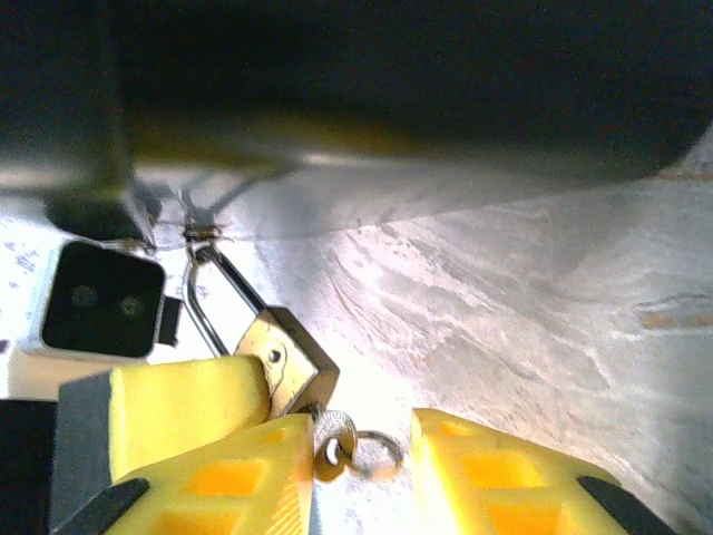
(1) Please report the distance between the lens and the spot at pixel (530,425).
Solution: around 9 centimeters
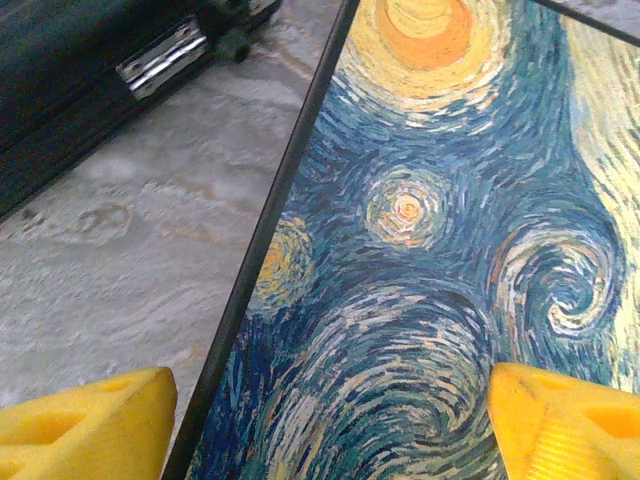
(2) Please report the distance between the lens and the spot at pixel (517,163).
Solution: around 11 centimeters
